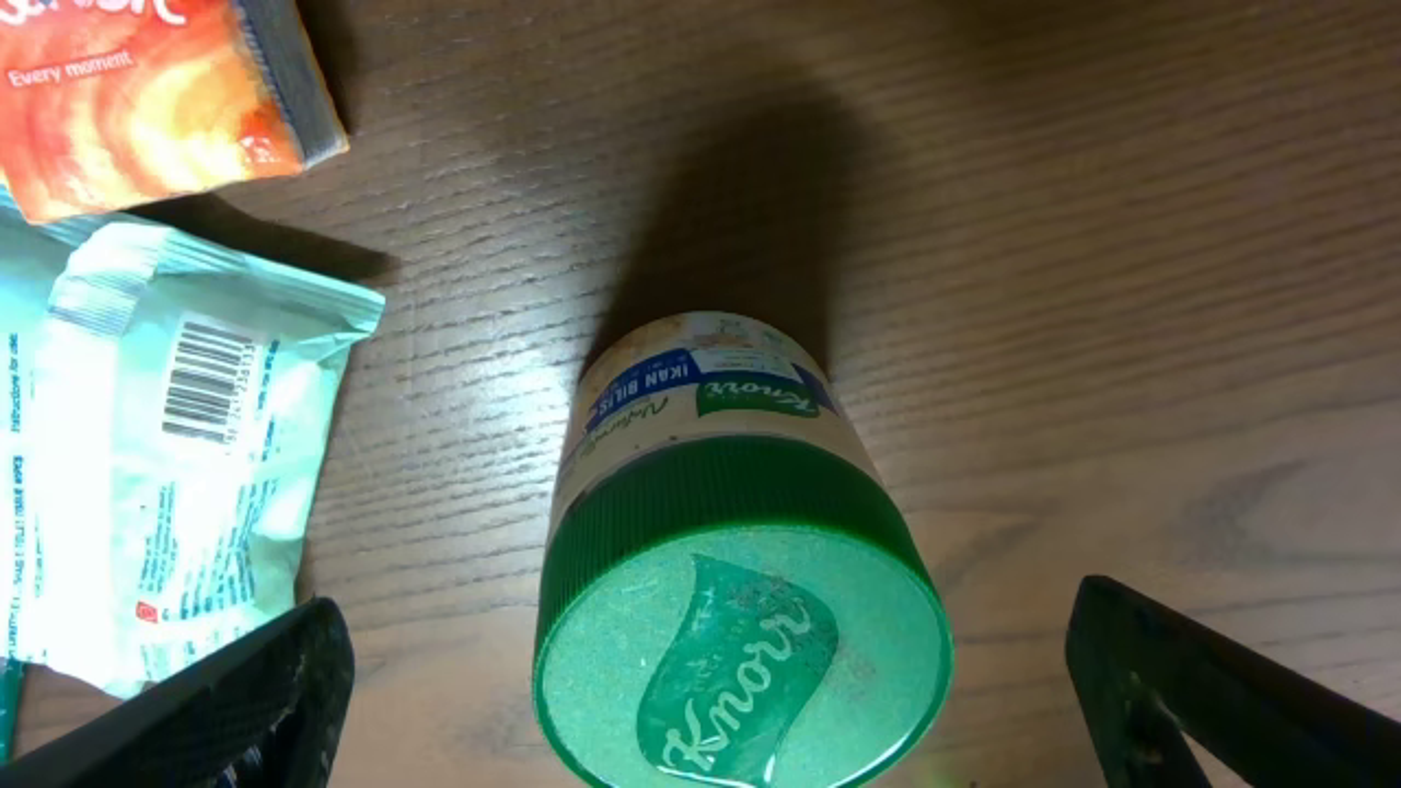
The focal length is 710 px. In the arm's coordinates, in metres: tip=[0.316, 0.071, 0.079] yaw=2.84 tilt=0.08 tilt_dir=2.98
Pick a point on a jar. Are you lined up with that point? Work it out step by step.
Jar: at (740, 546)
Going straight down, the gripper lands at: (689, 617)
Offset right in the picture ≈ 0.007 m
Offset up in the picture ≈ 0.012 m
Picture right, in the arm's axes = (cos(yaw), sin(yaw)) = (cos(2.84), sin(2.84)) = (-0.955, 0.297)
Picture up, in the arm's axes = (-sin(yaw), cos(yaw)) = (-0.297, -0.955)
Move = offset right * picture right + offset up * picture up = 0.007 * (-0.955, 0.297) + 0.012 * (-0.297, -0.955) = (-0.010, -0.009) m
New position = tip + move = (0.316, 0.071) + (-0.010, -0.009) = (0.306, 0.062) m
Distance to move = sqrt((-0.010)^2 + (-0.009)^2) = 0.013 m
Lined up (within 0.02 m)? 0.013 < 0.02, so yes
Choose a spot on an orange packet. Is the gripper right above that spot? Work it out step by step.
Orange packet: at (152, 88)
Going straight down, the gripper lands at: (689, 617)
Offset right in the picture ≈ -0.083 m
Offset up in the picture ≈ 0.068 m
Picture right, in the arm's axes = (cos(yaw), sin(yaw)) = (cos(2.84), sin(2.84)) = (-0.955, 0.297)
Picture up, in the arm's axes = (-sin(yaw), cos(yaw)) = (-0.297, -0.955)
Move = offset right * picture right + offset up * picture up = -0.083 * (-0.955, 0.297) + 0.068 * (-0.297, -0.955) = (0.059, -0.090) m
New position = tip + move = (0.316, 0.071) + (0.059, -0.090) = (0.375, -0.019) m
Distance to move = sqrt(0.059^2 + (-0.090)^2) = 0.108 m
Lined up (within 0.02 m)? 0.108 >= 0.02, so no
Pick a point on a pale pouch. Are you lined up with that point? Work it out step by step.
Pale pouch: at (152, 515)
Going straight down, the gripper lands at: (689, 617)
Offset right in the picture ≈ -0.110 m
Offset up in the picture ≈ -0.015 m (as if seen from straight overhead; perspective puts the point's pixel above the landing spot)
Picture right, in the arm's axes = (cos(yaw), sin(yaw)) = (cos(2.84), sin(2.84)) = (-0.955, 0.297)
Picture up, in the arm's axes = (-sin(yaw), cos(yaw)) = (-0.297, -0.955)
Move = offset right * picture right + offset up * picture up = -0.110 * (-0.955, 0.297) + (-0.015) * (-0.297, -0.955) = (0.110, -0.018) m
New position = tip + move = (0.316, 0.071) + (0.110, -0.018) = (0.426, 0.053) m
Distance to move = sqrt(0.110^2 + (-0.018)^2) = 0.111 m
Lined up (within 0.02 m)? 0.111 >= 0.02, so no
